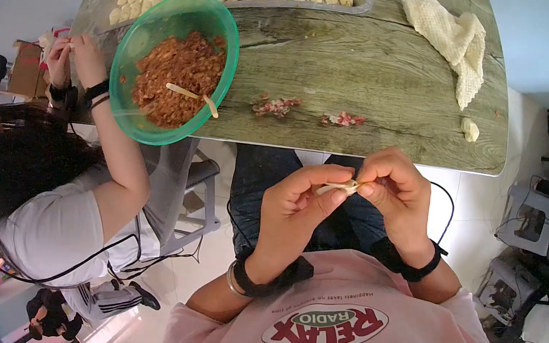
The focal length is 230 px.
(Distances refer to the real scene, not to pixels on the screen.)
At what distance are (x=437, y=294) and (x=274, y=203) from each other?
27.3cm

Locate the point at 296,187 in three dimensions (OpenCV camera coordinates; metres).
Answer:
(0.021, 0.016, 0.215)

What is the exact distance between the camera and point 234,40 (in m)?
0.248

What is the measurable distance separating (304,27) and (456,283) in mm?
474

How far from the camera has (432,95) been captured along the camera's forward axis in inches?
11.08

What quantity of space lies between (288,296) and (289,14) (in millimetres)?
418

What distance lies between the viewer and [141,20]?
267mm

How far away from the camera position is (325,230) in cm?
37.4

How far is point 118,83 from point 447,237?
62.80 inches

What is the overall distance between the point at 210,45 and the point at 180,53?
0.170 ft

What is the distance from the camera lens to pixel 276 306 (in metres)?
0.243

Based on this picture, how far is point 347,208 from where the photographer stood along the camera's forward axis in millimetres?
406

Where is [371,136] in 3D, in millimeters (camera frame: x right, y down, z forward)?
(143, -50, 308)

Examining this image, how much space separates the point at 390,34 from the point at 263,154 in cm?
37.8

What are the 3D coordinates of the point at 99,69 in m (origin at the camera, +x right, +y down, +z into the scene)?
(-0.353, -0.189, 0.310)

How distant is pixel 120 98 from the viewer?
29.4 centimetres

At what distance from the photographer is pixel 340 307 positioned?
21.6cm

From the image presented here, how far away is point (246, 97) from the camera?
12.91 inches
